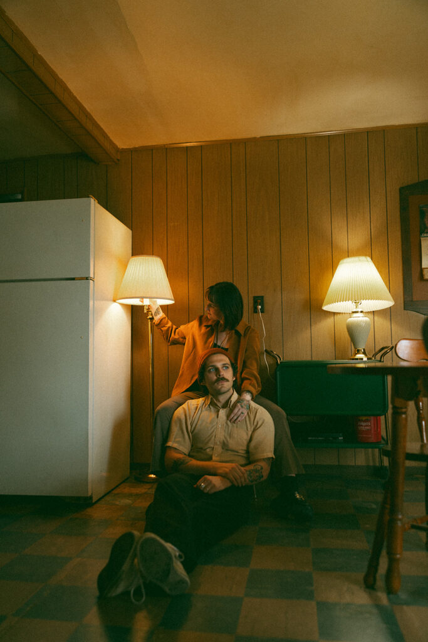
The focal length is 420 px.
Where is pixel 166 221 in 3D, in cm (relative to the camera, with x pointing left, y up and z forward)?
(35, 74, 312)

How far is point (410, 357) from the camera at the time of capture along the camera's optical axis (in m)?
2.09

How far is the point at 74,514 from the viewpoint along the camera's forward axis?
213 centimetres

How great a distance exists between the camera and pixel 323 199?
2.99 meters

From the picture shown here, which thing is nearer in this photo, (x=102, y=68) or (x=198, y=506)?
(x=198, y=506)

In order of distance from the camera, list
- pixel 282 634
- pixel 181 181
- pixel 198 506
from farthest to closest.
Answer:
pixel 181 181, pixel 198 506, pixel 282 634

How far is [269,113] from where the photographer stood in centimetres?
279

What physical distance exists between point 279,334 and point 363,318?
1.87 feet

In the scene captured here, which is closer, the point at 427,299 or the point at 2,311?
the point at 2,311

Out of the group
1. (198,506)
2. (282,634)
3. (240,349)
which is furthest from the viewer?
(240,349)

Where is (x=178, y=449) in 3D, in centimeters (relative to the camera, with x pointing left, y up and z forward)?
(17, -61, 199)

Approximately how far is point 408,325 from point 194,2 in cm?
224

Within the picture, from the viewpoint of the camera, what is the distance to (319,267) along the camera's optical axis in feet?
9.70

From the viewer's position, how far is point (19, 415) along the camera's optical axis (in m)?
2.31

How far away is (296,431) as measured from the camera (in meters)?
2.58

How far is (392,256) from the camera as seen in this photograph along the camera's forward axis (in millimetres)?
2906

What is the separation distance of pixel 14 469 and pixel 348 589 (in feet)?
5.82

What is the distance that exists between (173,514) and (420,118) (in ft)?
9.57

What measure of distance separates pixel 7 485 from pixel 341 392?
77.3 inches

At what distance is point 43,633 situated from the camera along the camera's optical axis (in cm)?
117

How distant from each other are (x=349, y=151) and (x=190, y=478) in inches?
96.3

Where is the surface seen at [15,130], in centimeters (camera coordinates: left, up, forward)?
(134, 129, 286)

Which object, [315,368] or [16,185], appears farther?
[16,185]
